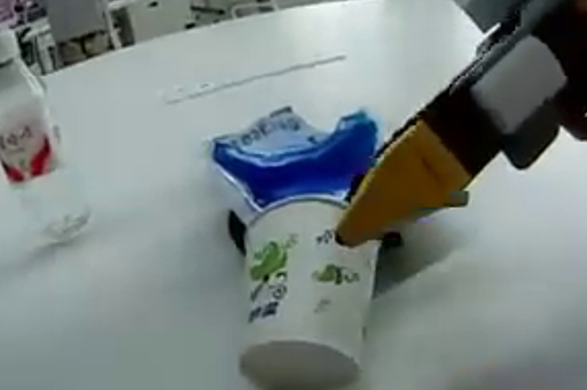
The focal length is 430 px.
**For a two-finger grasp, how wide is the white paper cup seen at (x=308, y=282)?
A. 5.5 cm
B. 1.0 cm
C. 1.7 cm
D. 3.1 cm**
A

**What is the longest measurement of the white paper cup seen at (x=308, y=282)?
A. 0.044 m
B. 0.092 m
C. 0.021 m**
B

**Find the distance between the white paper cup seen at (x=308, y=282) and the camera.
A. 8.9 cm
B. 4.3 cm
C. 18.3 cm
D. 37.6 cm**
C

